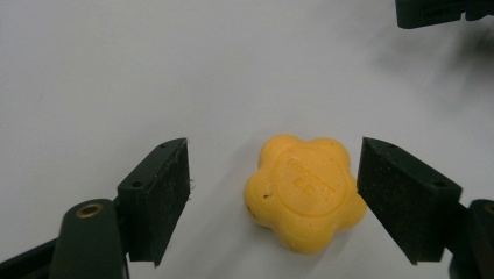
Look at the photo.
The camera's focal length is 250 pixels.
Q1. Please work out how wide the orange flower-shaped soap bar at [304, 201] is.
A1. 6.1 cm

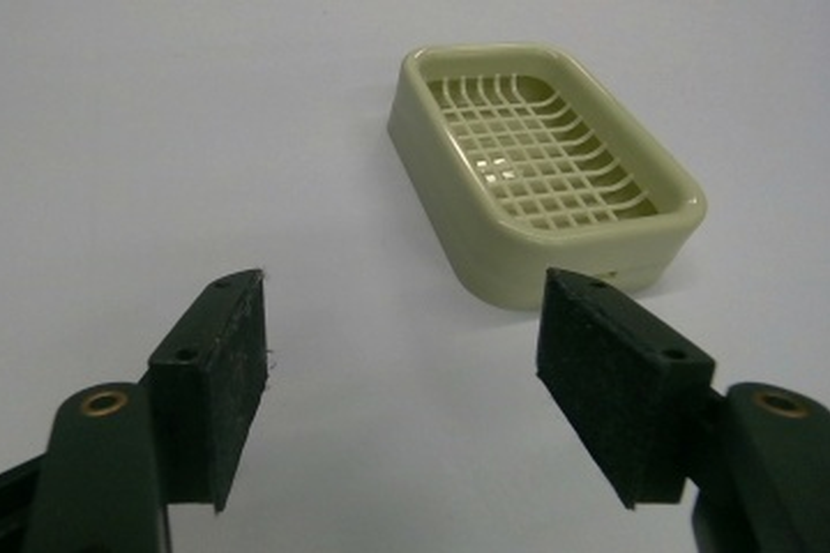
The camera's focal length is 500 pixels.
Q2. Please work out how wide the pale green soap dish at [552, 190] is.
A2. 12.8 cm

